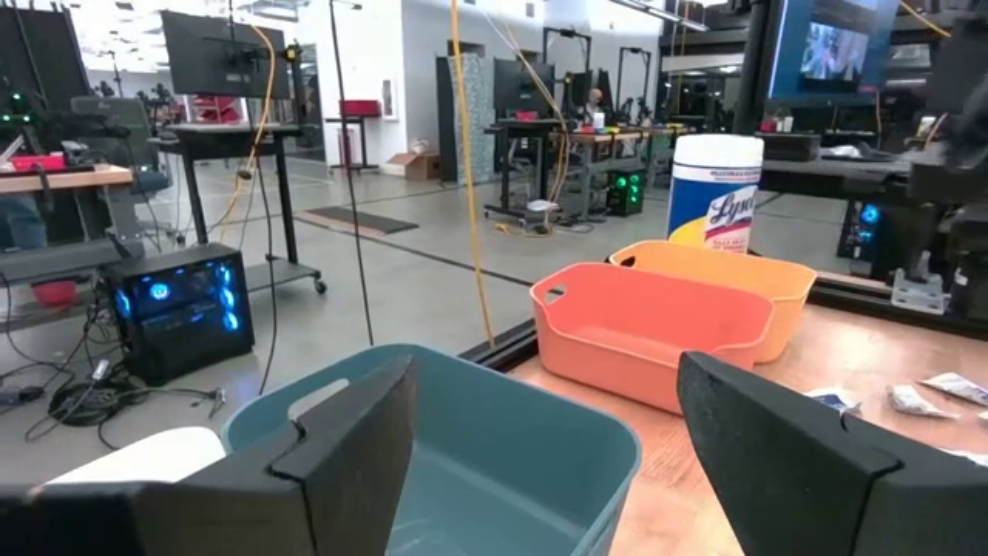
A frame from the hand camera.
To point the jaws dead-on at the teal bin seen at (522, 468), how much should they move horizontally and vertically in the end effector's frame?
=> The sideways and vertical offset from the gripper's axis to the teal bin seen at (522, 468) is 0.5 centimeters right and 16.6 centimeters down.
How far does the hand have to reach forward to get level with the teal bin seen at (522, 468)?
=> The approach depth from the fingertips to the teal bin seen at (522, 468) is about 16.4 centimeters.
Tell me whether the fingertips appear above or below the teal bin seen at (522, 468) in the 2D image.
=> The fingertips appear above the teal bin seen at (522, 468) in the 2D image.
